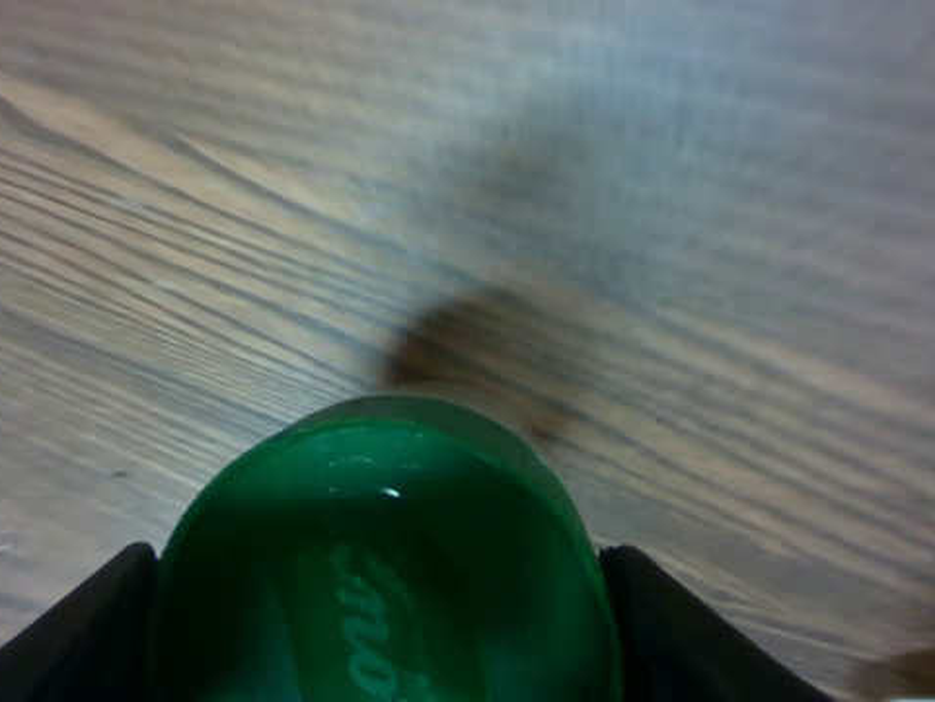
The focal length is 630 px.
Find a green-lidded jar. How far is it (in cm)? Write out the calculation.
Position in the image: (382, 576)
Endpoints: (168, 547), (591, 547)
Size in pixels = 591 - 168 = 423 px
Physical size ~ 5.4 cm
Distance from the camera = focal length * physical size / size in pixels = 630 * 5.4 / 423 = 8.0 cm
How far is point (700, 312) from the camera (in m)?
0.171
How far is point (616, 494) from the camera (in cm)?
18.6
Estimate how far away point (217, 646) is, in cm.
8.2
